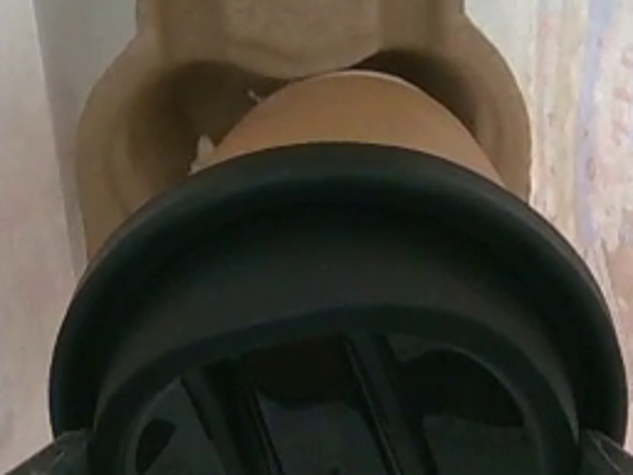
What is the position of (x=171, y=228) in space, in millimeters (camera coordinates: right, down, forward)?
(-20, -1, 133)

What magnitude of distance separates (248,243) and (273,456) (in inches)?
1.19

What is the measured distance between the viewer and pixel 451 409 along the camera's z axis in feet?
0.425

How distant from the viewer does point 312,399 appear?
0.131 meters

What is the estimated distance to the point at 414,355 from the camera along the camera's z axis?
127mm

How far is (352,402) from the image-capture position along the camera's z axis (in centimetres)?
13.0

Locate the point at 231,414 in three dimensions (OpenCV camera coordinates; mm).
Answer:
(-12, 24, 131)

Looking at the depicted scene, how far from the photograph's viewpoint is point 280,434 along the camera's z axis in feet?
0.438

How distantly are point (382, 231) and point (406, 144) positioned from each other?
0.066ft

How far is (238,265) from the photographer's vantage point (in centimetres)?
12.8

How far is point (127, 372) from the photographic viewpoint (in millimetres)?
127

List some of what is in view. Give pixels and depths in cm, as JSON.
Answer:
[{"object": "kraft coffee cup", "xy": [339, 466], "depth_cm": 13.5}]

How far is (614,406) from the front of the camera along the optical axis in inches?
5.40
